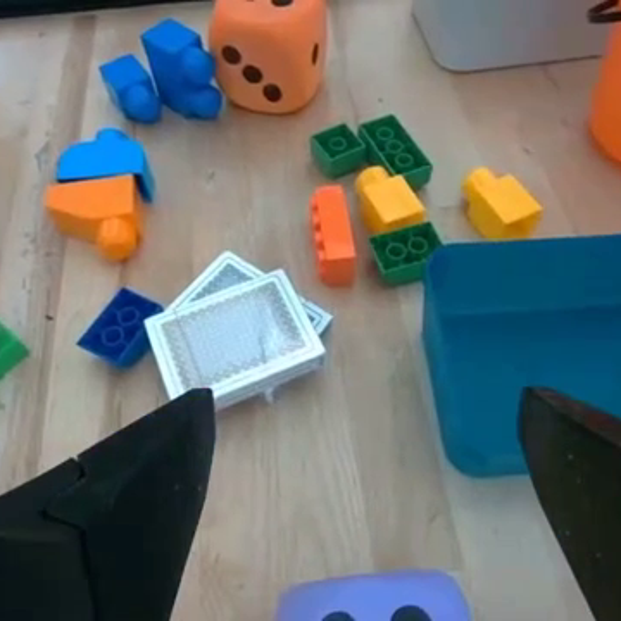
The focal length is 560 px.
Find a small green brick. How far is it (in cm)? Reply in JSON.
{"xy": [402, 247], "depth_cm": 37.5}
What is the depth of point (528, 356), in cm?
35.6
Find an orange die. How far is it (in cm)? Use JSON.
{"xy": [268, 33], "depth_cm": 41.9}
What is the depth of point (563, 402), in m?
0.095
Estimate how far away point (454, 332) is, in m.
0.365
